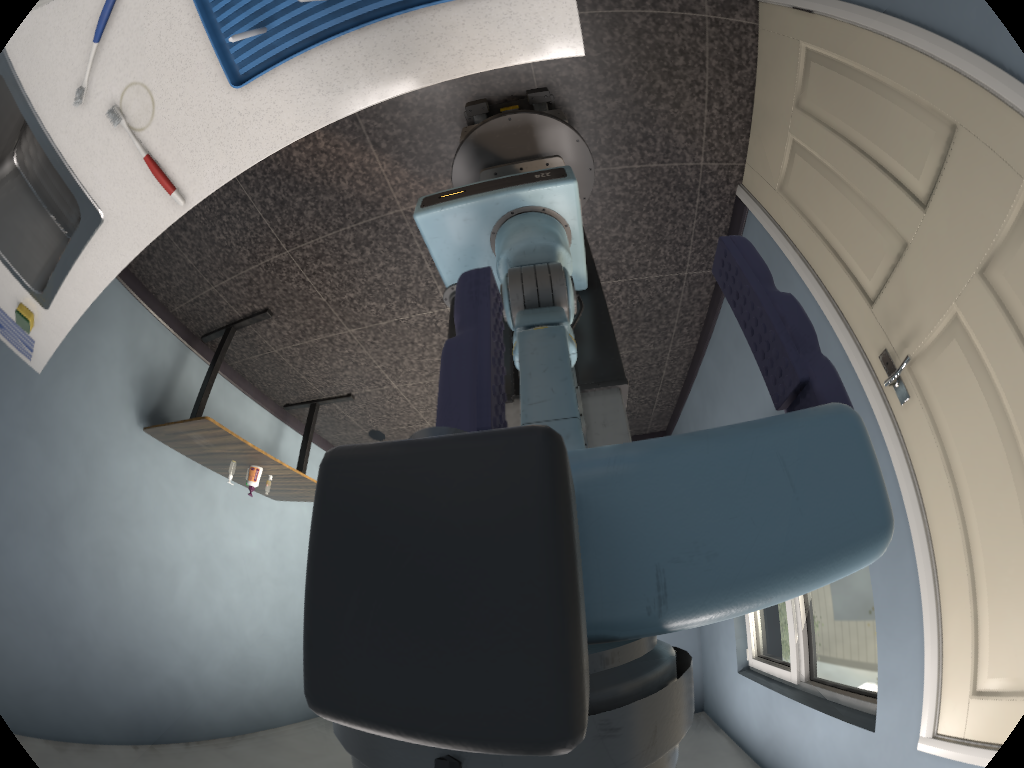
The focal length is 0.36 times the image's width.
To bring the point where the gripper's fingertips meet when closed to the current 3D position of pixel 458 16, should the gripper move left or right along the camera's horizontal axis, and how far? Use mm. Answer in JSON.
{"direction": "left", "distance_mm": 42}

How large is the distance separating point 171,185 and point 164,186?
11 millimetres

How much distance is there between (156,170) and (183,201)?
6.2cm

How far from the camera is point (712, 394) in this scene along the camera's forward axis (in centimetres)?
198.3

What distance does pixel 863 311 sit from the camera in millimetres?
666

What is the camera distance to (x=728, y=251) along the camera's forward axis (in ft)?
0.30

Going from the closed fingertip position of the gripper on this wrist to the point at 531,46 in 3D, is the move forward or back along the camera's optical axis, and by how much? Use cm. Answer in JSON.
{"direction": "forward", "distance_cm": 11.7}

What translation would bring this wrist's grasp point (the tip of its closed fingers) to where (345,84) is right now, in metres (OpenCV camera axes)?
(-0.156, -0.256, 0.130)

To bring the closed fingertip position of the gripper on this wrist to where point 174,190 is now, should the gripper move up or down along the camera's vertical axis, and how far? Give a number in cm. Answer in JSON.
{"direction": "up", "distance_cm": 21.4}

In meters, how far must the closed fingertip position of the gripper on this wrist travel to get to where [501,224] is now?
0.63

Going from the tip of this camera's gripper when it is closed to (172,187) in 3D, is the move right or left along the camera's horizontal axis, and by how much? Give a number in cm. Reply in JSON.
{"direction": "left", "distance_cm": 42.6}

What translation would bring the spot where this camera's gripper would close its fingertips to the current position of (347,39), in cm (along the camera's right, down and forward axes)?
(-14.6, -28.1, 9.0)

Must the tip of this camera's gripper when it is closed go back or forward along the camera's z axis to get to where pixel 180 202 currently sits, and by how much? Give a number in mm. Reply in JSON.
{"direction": "forward", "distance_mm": 179}

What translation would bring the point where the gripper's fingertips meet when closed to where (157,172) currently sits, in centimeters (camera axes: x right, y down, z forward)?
(-43.6, -23.0, 13.1)

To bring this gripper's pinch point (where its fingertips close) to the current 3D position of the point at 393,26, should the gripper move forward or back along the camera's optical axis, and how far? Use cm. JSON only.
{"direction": "forward", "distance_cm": 8.8}

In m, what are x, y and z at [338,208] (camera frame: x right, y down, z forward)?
(-0.698, -0.706, 1.249)

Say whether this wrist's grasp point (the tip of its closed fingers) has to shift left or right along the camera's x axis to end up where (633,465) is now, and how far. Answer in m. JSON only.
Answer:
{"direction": "right", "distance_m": 0.023}

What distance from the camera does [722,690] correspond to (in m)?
1.58

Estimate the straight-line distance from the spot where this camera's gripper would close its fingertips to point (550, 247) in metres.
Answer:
0.54
